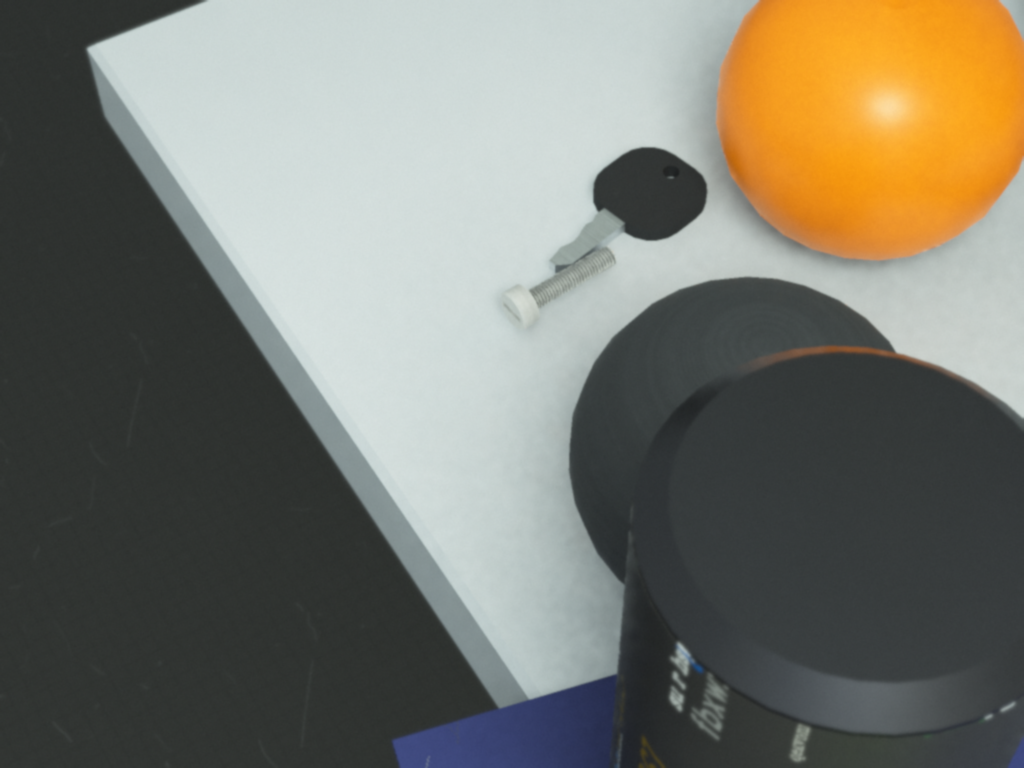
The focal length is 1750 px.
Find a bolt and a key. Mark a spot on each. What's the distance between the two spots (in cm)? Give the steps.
Bolt: at (557, 285), depth ≈ 39.0 cm
Key: at (638, 202), depth ≈ 40.8 cm
Offset in the image plane ≈ 2.8 cm
Depth offset = 40.8 - 39.0 = 1.8 cm
Straight-line distance = sqrt(offset in the image plane^2 + depth offset^2) = sqrt(2.8^2 + 1.8^2) = 3.3 cm
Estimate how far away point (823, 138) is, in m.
0.359
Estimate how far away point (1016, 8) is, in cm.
45.3
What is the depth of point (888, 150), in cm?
35.6
